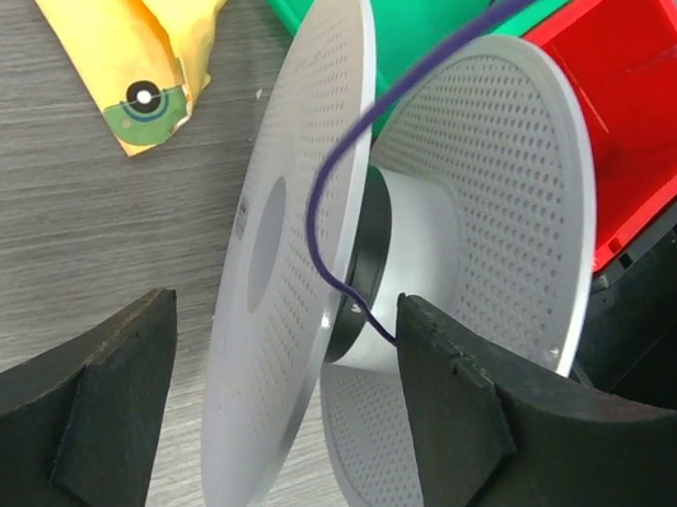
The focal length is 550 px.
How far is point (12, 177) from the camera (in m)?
0.29
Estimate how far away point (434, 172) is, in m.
0.22
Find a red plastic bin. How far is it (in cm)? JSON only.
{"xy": [663, 114], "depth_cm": 34.1}
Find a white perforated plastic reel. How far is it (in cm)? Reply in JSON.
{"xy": [276, 305], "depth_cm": 16.6}
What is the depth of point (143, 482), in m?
0.12
